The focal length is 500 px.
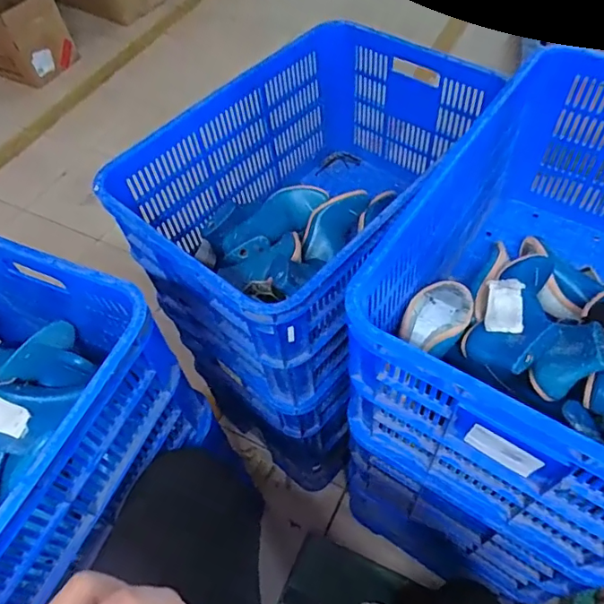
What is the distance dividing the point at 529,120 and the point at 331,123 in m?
0.455

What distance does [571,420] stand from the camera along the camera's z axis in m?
0.645

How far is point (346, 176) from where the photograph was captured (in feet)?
3.929

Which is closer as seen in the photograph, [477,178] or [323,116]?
[477,178]

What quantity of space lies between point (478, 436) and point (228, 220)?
2.155 ft

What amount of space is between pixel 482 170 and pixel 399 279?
274mm

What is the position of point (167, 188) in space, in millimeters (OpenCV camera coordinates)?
(-244, -205, 901)

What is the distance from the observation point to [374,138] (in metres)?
1.169

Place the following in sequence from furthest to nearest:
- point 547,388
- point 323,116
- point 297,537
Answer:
1. point 297,537
2. point 323,116
3. point 547,388

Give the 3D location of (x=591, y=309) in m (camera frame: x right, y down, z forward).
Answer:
(0.418, 0.011, 0.718)

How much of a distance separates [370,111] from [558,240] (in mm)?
488

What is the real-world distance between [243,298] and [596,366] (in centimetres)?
44.1

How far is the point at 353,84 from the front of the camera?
108.0 centimetres

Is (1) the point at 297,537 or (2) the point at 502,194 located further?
(1) the point at 297,537

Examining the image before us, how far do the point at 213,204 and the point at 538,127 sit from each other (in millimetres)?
622

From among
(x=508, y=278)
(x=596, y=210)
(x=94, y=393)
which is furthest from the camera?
(x=596, y=210)

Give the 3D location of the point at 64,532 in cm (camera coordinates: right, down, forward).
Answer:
(-27.0, 26.1, 56.3)

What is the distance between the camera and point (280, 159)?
1106mm

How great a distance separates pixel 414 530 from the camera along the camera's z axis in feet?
3.809

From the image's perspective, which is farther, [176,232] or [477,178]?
[176,232]

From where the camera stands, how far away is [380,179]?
1.183 metres

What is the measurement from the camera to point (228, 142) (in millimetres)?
957

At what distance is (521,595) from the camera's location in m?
0.909
